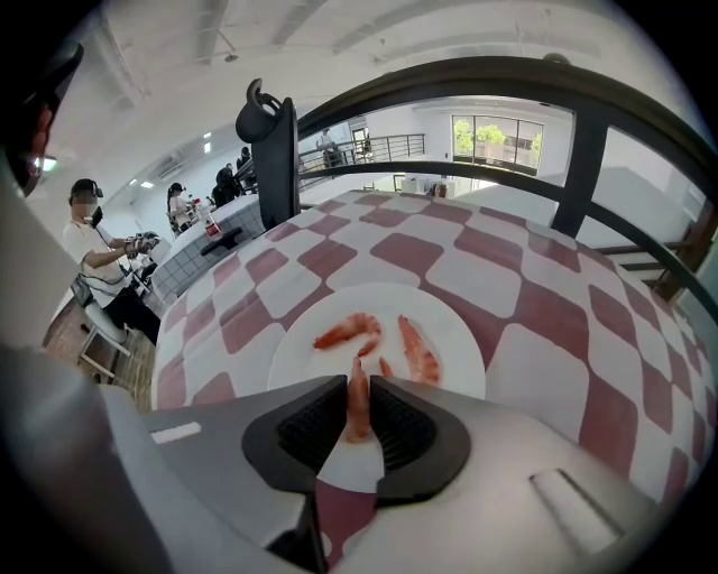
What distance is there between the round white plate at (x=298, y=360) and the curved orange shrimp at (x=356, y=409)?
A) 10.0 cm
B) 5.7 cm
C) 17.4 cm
B
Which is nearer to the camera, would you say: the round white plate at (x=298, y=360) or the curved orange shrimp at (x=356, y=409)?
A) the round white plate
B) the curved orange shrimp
B
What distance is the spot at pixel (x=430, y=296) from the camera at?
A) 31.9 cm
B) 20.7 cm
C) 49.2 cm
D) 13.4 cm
D
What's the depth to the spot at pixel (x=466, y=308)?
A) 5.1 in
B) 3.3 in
A
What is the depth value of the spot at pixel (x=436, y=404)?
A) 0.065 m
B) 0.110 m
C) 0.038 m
A
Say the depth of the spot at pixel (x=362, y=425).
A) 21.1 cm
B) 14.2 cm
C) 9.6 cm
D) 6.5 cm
C
